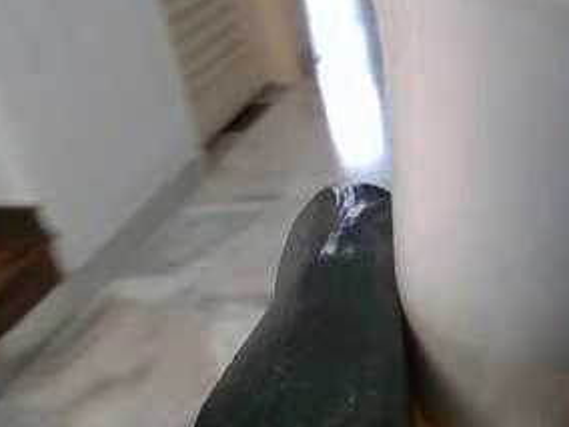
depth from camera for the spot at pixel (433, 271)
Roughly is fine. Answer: Close to 6 centimeters.
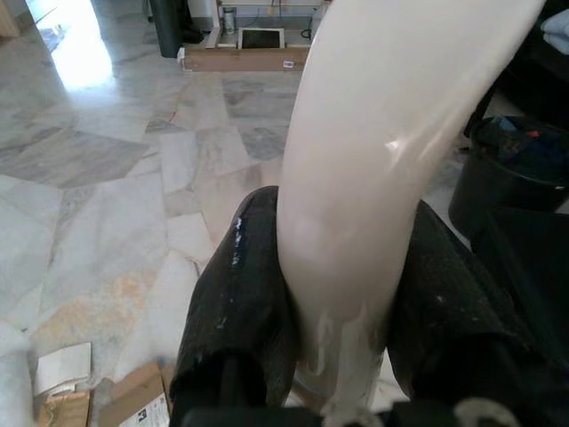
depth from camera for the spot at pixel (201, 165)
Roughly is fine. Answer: Close to 124 centimeters.
